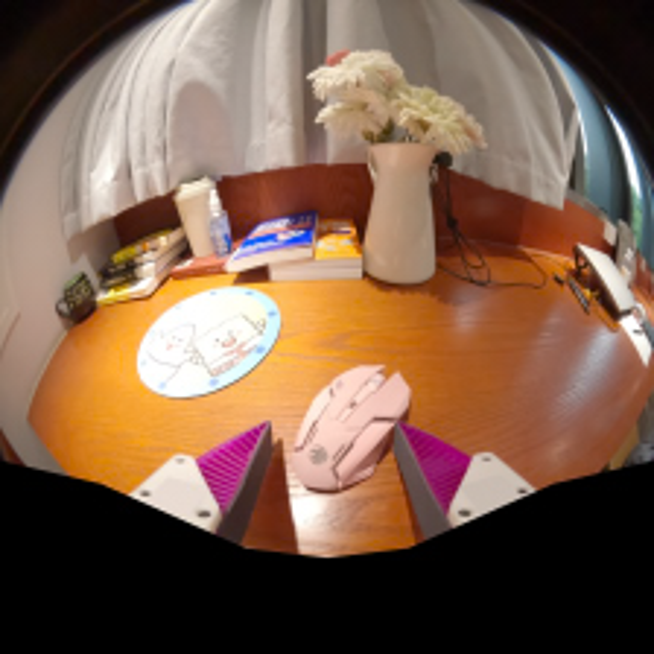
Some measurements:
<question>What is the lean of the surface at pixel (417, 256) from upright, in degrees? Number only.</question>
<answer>12</answer>
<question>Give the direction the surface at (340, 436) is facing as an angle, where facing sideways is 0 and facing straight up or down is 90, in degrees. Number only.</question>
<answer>77</answer>
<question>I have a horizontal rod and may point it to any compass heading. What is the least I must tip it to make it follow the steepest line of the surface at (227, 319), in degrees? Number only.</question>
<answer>0</answer>
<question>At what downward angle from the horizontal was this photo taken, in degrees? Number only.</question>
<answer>40</answer>
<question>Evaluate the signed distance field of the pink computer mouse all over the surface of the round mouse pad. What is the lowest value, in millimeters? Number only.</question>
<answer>101</answer>
